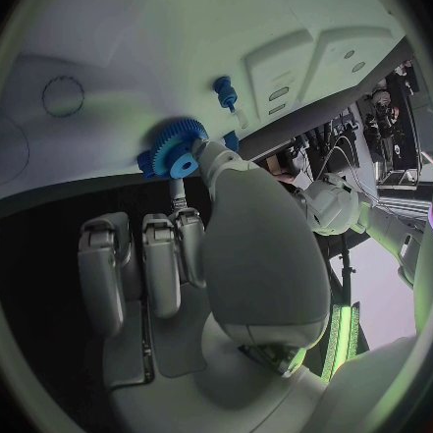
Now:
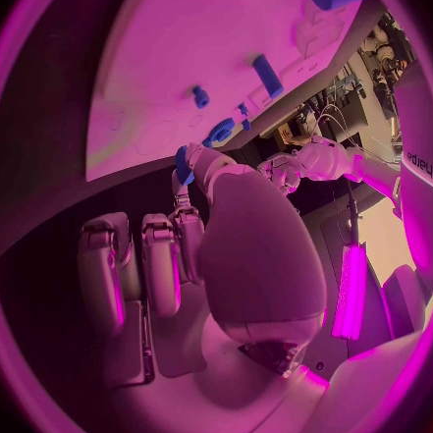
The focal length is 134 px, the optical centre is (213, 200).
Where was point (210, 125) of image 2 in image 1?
[142, 119]
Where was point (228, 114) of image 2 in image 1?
[190, 98]
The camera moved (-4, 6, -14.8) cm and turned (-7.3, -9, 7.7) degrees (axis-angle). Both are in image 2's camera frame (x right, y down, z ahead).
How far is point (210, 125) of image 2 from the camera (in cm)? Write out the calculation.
Same point in image 1: (142, 119)
Lens distortion: too large to triangulate
Depth by eye: about 23.3 cm
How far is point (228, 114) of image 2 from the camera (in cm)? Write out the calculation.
Same point in image 1: (190, 98)
Lens distortion: too large to triangulate
Depth by eye: about 23.0 cm
